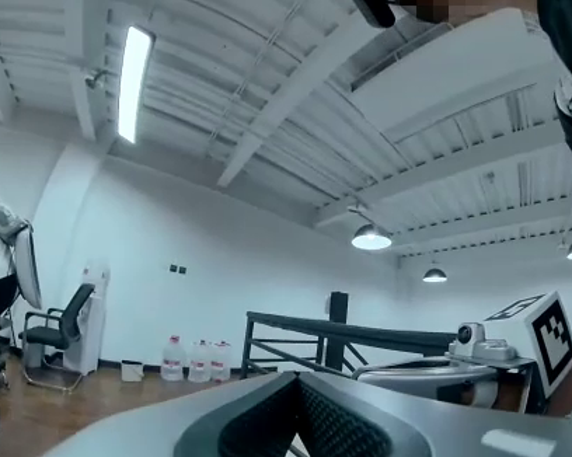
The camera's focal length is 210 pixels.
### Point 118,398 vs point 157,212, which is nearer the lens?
point 118,398

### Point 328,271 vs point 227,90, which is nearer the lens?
point 227,90

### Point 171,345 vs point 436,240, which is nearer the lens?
point 171,345

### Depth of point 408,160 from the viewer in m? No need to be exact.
Approximately 2.5 m.

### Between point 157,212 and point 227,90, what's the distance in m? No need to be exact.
Best guess: 1.7 m.

